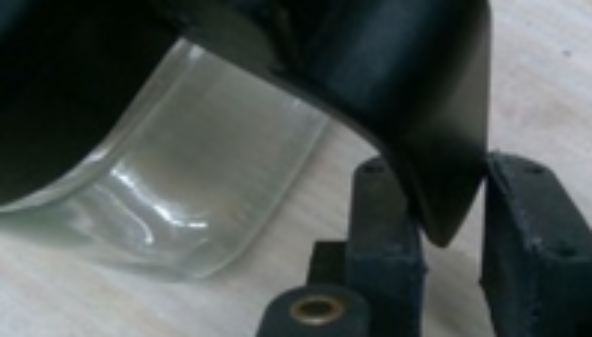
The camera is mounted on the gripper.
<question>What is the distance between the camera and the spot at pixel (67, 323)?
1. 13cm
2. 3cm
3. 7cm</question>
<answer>1</answer>
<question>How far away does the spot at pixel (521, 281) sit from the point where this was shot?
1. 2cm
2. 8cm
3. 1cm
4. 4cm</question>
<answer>2</answer>
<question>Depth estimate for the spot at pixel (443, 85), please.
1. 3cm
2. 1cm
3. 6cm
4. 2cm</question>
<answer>3</answer>
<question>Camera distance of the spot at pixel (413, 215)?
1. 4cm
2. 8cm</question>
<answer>2</answer>
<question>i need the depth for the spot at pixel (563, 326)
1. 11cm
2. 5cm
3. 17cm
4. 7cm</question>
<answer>4</answer>
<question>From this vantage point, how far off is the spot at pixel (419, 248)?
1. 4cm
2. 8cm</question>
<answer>2</answer>
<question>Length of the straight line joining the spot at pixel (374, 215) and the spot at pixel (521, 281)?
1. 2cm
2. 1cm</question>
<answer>1</answer>
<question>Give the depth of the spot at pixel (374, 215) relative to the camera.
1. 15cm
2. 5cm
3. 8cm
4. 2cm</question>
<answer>3</answer>
